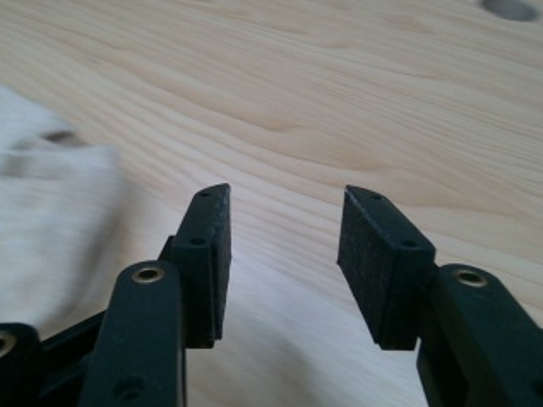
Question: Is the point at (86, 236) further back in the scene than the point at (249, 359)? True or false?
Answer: True.

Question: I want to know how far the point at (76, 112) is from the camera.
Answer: 19.5 cm.

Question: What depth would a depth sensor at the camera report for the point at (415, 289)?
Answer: 7.6 cm.

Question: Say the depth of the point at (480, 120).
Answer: 22.0 cm.

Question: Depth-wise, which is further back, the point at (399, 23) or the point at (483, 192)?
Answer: The point at (399, 23).

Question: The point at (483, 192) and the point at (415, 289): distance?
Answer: 13.3 cm.

